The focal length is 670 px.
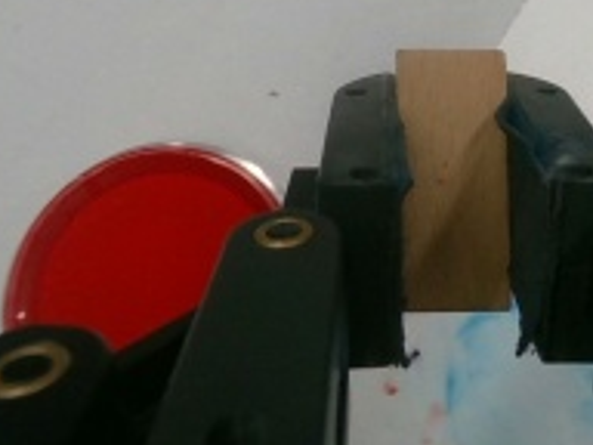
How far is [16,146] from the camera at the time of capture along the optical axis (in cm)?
21.6

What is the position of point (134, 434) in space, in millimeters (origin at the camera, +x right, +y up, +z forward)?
(-16, -21, 72)

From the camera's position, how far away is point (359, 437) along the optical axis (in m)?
0.174

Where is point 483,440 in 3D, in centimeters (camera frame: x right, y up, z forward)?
(4.7, -5.5, 16.7)

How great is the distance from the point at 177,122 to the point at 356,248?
0.447 feet

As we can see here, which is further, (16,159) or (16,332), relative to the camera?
(16,159)

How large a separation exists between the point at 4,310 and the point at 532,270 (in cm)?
14.3

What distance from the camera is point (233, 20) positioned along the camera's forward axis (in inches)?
8.45

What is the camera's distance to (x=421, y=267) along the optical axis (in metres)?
0.101

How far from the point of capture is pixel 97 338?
0.231 feet

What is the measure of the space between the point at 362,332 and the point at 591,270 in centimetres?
3.0

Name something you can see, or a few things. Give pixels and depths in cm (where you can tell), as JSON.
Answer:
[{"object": "faint blue ring stain", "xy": [520, 400]}, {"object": "small wooden stamp block", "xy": [455, 177], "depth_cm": 9.9}]

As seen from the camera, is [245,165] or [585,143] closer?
[585,143]

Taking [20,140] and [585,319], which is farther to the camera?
[20,140]

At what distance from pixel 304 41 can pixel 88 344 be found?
0.156 meters

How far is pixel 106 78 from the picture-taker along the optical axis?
217mm

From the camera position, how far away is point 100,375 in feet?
0.214

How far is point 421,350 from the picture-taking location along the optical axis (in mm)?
176
